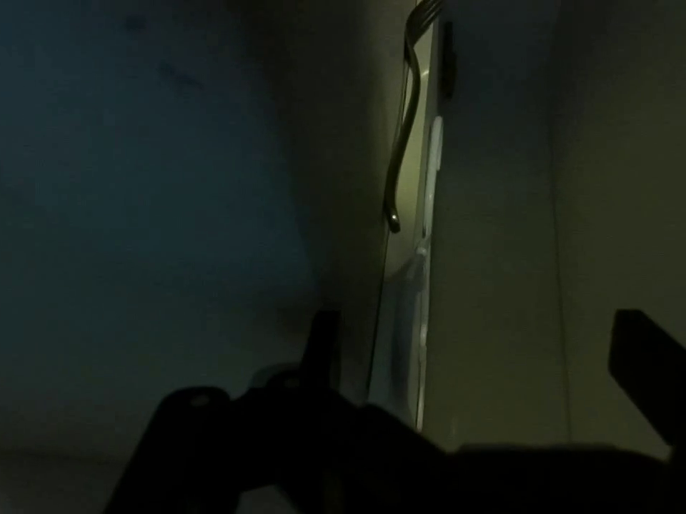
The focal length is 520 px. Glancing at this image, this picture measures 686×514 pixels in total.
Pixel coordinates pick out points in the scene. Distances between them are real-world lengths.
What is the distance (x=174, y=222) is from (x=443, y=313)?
575 millimetres

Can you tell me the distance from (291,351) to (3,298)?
0.085 metres

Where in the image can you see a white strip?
(433, 171)

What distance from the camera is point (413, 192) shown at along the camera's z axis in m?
0.277

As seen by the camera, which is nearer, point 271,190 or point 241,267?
point 271,190

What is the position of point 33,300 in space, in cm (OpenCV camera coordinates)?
(-9.0, 1.3, 16.0)

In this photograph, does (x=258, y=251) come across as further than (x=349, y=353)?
No

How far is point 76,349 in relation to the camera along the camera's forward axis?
7.49 inches

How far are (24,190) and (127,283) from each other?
0.123 ft

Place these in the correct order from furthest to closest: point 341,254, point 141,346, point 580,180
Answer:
point 580,180
point 141,346
point 341,254

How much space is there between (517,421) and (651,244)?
0.945ft

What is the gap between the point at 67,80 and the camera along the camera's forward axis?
90mm

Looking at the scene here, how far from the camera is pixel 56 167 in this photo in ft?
0.357

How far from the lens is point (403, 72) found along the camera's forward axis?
0.283 m

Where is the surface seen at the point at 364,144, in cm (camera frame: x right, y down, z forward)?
(0.8, -4.0, 18.5)

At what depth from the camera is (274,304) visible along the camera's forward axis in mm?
150

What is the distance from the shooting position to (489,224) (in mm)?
724

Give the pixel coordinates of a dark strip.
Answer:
(447, 61)

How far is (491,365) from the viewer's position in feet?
2.036
